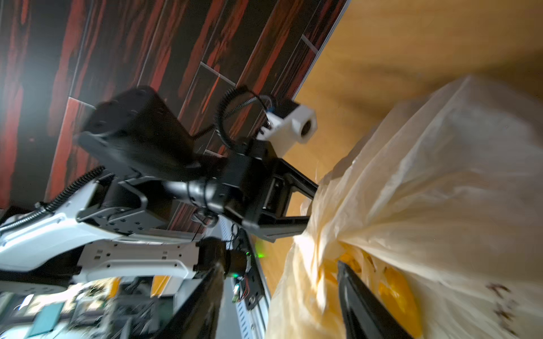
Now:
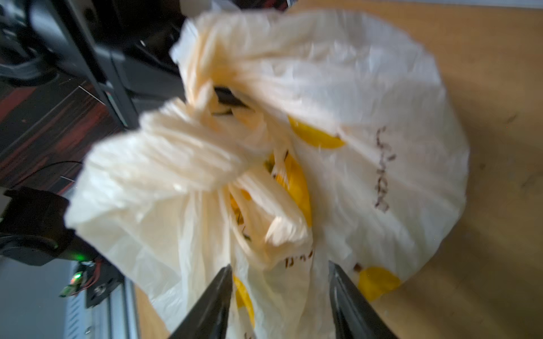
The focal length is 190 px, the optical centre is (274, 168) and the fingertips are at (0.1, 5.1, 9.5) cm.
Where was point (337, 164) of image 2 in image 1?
[443, 291]
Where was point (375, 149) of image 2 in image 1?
[487, 295]
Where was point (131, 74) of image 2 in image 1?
[264, 233]
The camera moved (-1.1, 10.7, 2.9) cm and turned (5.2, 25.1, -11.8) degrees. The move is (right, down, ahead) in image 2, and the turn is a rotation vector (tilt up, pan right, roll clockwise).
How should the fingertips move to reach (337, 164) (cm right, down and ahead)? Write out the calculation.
Match in image 1: (443, 291)
Lens distortion: small
With the camera's turn undone = (443, 291) rotated by (-5.2, -25.1, 11.8) degrees = (313, 307)
Parallax in y = 307 - 164 = 143 px
Pixels from centre = 307 - 168 = 139 px
Depth = (focal length * move down - pixels from centre * move ahead) / parallax = (190 * 10.7 - 139 * 2.9) / 143 = (2033 - 403.1) / 143 = 1629.9 / 143 = 11.4 cm
Right of the camera = (x - centre x) * depth / focal length = (337 - 274) * 11.4 / 190 = 3.8 cm
Down from the camera = (y - centre y) * depth / focal length = (164 - 168) * 11.4 / 190 = -0.2 cm
From the fingertips = (right, down, depth) - fingertips = (3.8, -0.2, 11.4) - (0.1, 5.1, 9.5) = (3.7, -5.3, 1.9) cm
Between the fingers? no
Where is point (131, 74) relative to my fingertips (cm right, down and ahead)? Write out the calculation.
Match in image 1: (264, 233)
Lens distortion: small, but non-square pixels can throw off triangulation
Depth by eye: about 11.1 cm
Right of the camera: about -8.4 cm
Down from the camera: about -5.1 cm
From the fingertips = (right, down, depth) - fingertips = (-8.4, -5.1, 11.1) - (0.1, 5.1, 9.5) = (-8.5, -10.2, 1.6) cm
Between the fingers? no
